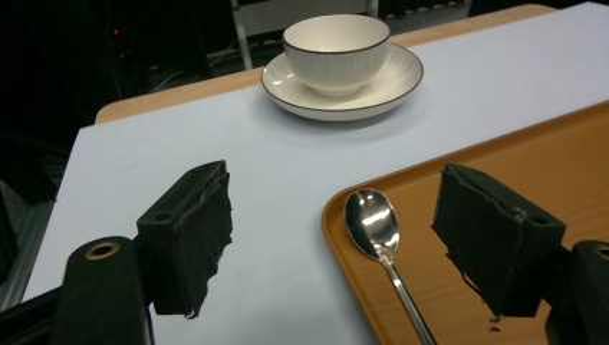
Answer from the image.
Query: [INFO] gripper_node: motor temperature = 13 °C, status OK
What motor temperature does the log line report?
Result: The log line reports a motor temperature of 13 °C.
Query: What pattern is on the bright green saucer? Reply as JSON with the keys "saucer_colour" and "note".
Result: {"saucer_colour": "white", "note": "The saucer is not green; it is white with a dark rim."}
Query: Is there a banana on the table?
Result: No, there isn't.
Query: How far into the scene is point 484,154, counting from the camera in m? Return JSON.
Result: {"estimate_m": 0.269}
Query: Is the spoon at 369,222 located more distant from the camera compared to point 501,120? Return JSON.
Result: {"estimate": false}
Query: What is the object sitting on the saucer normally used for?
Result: Holding drinks such as tea
